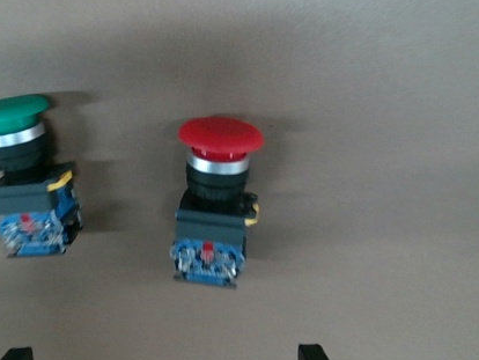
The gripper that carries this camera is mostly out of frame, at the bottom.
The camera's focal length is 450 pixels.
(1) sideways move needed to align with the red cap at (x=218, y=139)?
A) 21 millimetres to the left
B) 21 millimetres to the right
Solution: B)
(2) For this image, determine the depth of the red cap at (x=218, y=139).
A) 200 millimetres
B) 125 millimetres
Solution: A)
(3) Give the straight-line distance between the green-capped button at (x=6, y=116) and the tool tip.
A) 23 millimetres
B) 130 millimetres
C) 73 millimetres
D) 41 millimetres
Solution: B)
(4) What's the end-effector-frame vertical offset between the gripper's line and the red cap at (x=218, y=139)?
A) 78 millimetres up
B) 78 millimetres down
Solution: A)
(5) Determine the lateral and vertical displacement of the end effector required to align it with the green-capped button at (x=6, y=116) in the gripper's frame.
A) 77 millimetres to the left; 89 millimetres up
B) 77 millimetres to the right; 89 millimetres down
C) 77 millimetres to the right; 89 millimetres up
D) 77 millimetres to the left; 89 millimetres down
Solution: A)
